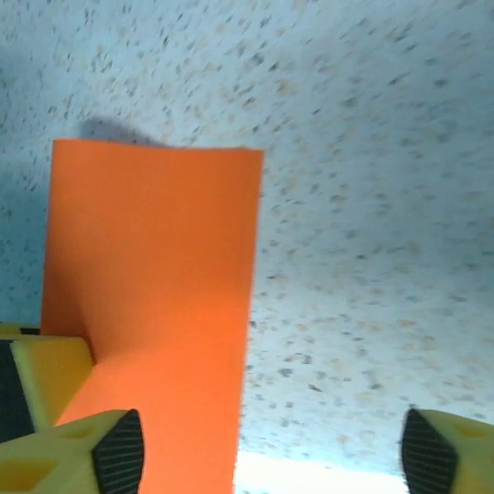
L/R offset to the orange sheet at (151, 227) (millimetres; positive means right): -48
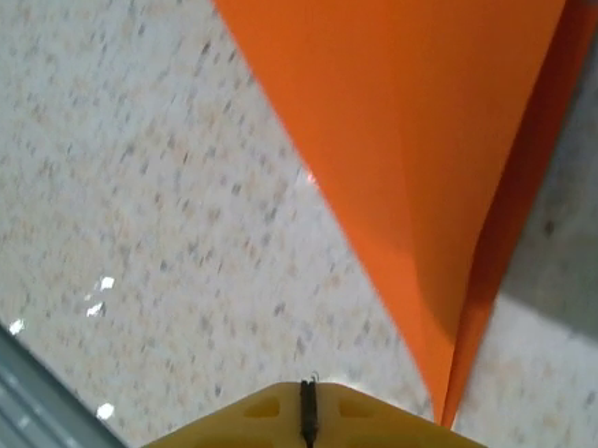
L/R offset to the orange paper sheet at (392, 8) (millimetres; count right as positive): +15
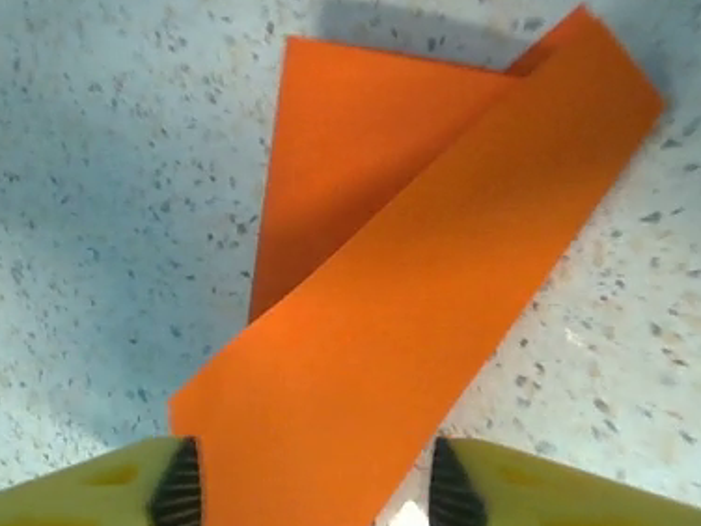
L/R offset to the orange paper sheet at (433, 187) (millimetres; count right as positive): +22
